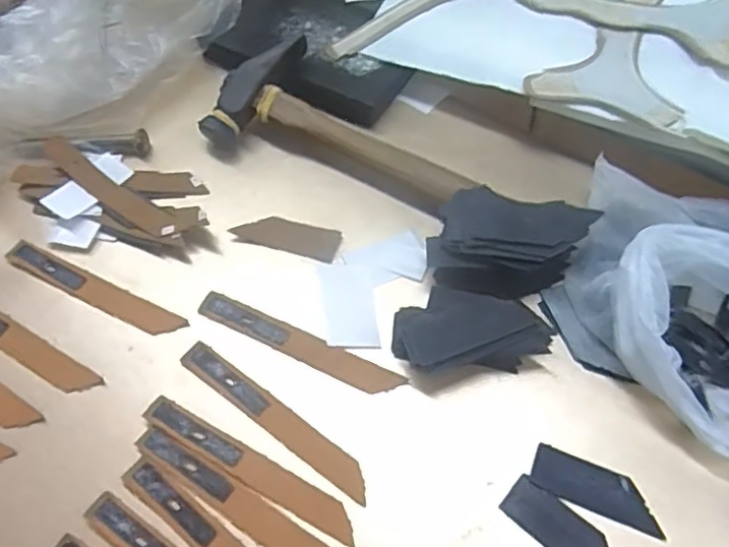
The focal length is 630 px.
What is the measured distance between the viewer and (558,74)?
15.83 inches

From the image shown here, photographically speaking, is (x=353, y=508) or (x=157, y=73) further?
(x=157, y=73)

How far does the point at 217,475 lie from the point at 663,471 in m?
0.226

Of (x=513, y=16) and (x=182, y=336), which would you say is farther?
(x=513, y=16)

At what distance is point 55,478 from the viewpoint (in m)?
0.321

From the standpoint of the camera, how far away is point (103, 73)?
16.50 inches

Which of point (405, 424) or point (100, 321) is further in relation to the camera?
point (100, 321)

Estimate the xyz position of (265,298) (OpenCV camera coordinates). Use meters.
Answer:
(-0.059, 0.015, 0.375)

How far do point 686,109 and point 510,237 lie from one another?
0.138 m

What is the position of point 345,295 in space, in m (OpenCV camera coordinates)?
(-0.011, 0.013, 0.371)

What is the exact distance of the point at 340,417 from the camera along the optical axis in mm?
336

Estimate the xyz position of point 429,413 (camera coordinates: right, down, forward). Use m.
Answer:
(0.035, 0.075, 0.337)

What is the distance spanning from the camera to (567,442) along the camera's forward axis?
0.325 m

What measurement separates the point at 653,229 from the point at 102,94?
0.359 meters

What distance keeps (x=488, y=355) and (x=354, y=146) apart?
0.168 metres

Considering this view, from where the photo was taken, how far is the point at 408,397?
13.46 inches

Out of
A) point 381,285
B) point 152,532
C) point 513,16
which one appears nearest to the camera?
point 152,532

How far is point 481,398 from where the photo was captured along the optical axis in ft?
1.118

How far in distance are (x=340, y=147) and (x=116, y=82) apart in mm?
159

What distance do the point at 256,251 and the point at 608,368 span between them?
217mm

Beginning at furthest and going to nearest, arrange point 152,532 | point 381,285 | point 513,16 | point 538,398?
1. point 513,16
2. point 381,285
3. point 538,398
4. point 152,532

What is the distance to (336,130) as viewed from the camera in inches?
16.50

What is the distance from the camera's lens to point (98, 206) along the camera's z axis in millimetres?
400
